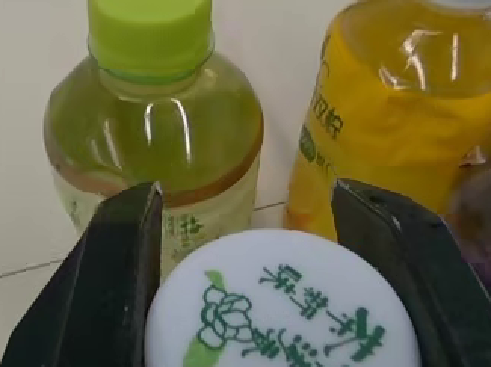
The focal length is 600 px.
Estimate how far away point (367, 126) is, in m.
0.180
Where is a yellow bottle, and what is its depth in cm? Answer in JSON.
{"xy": [422, 73], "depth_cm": 16.8}
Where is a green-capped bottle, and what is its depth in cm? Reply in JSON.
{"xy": [156, 107], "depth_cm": 14.9}
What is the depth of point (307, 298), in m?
0.070
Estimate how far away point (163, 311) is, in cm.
6.9
